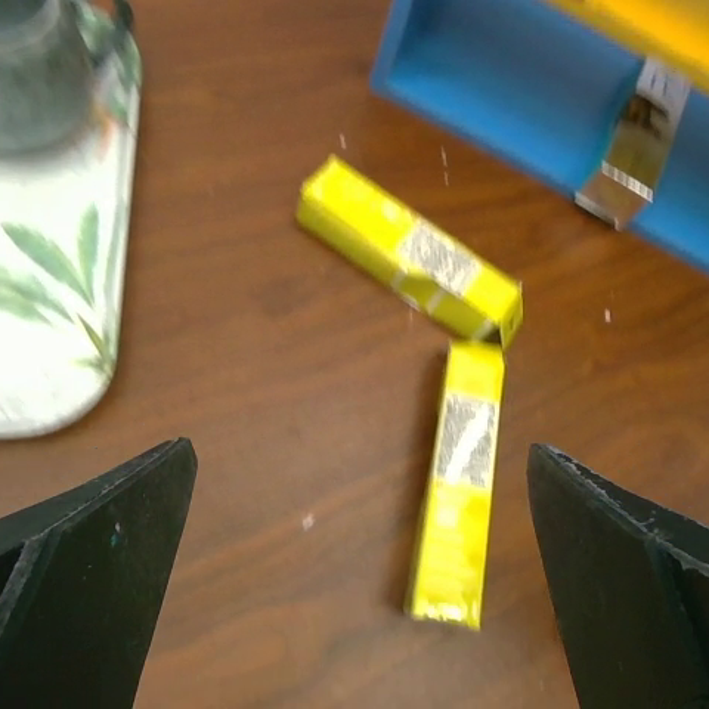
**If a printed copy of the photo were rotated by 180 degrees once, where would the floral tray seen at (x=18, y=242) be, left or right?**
Right.

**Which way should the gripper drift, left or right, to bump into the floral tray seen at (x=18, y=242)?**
Left.

